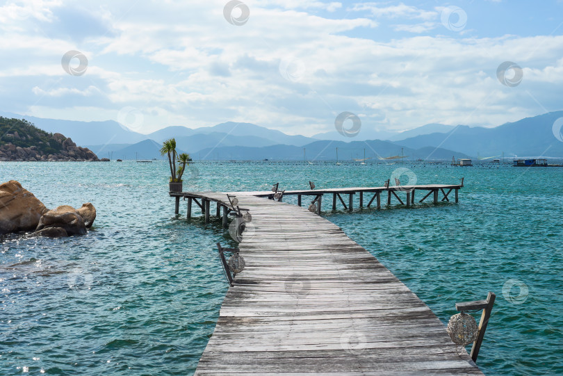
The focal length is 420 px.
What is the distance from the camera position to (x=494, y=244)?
1964 cm

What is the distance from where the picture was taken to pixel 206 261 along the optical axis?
51.5 feet

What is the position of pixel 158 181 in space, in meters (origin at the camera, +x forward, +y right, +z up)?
(77.69, -22.82, 1.16)

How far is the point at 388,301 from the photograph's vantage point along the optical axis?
702 centimetres

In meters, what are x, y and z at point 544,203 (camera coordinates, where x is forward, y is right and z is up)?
(40.75, 25.53, -1.55)

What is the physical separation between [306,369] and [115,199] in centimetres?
3927

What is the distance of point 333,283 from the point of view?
803 centimetres

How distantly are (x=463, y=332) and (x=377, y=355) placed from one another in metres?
1.18

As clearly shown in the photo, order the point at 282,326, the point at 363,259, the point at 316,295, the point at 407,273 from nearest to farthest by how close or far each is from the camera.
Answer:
the point at 282,326
the point at 316,295
the point at 363,259
the point at 407,273

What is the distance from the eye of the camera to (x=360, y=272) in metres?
8.78

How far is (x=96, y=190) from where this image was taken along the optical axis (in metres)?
52.6

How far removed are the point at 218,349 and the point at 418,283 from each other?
913 cm

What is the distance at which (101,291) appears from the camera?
467 inches

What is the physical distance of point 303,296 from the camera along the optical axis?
7.32 m

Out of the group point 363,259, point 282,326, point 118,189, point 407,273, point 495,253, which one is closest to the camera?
point 282,326

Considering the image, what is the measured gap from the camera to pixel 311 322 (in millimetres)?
6168

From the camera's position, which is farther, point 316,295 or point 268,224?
point 268,224

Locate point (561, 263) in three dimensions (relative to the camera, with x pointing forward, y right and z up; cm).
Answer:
(1602, 1070, -289)

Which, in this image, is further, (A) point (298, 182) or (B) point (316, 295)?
(A) point (298, 182)

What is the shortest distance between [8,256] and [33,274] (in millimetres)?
3331

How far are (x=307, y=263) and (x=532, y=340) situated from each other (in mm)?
5134

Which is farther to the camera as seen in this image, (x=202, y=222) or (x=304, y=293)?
(x=202, y=222)

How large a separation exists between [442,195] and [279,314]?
49320 millimetres
